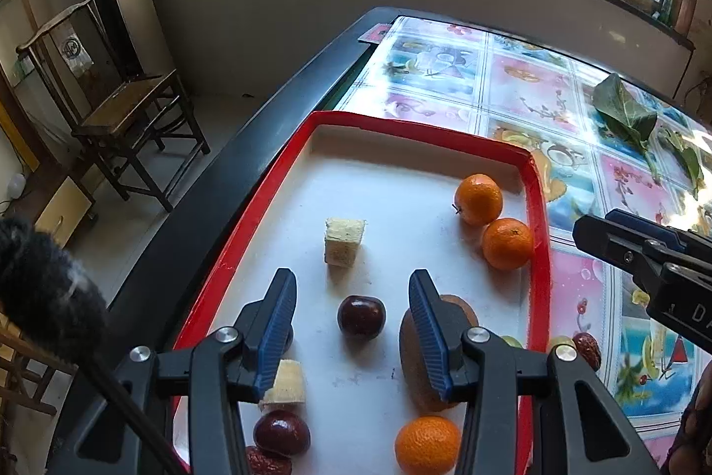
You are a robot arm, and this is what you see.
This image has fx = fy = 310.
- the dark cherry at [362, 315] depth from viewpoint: 155 mm
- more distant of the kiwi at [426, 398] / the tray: the tray
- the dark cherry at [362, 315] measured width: 26 mm
